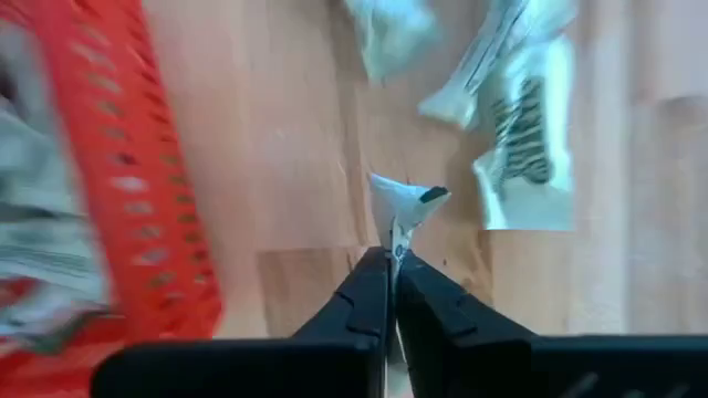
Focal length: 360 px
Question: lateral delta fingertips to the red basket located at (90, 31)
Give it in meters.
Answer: Something like 0.083 m to the left.

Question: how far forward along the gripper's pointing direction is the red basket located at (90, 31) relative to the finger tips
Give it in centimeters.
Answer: About 1.0 cm along the axis.

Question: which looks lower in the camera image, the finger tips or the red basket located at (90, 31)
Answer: In the camera image, the finger tips appear lower than the red basket located at (90, 31).

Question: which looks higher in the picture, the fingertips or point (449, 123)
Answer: In the picture, point (449, 123) appears higher than the fingertips.

